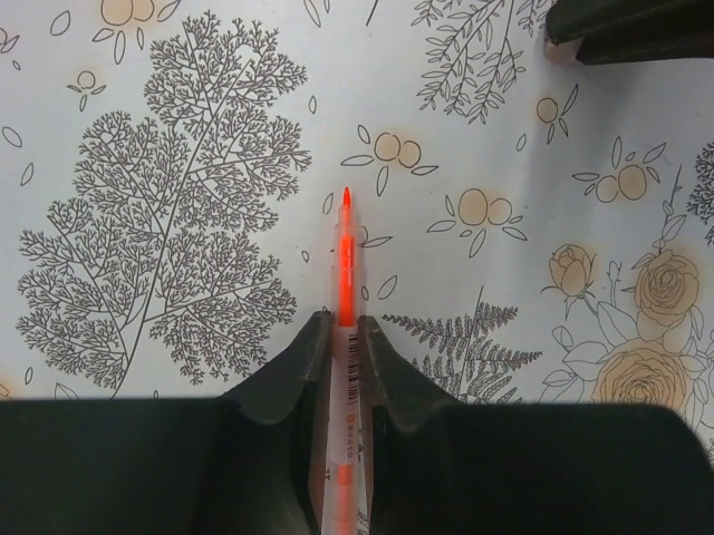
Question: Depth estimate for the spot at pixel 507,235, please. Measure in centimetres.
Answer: 15.6 centimetres, roughly.

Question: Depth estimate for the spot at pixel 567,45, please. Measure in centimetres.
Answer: 15.1 centimetres, roughly.

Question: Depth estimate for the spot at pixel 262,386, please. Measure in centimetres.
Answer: 8.5 centimetres, roughly.

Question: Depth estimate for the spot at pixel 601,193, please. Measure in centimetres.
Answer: 15.8 centimetres, roughly.

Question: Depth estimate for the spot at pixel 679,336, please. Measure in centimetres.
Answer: 16.7 centimetres, roughly.

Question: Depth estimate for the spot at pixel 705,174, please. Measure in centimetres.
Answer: 16.1 centimetres, roughly.

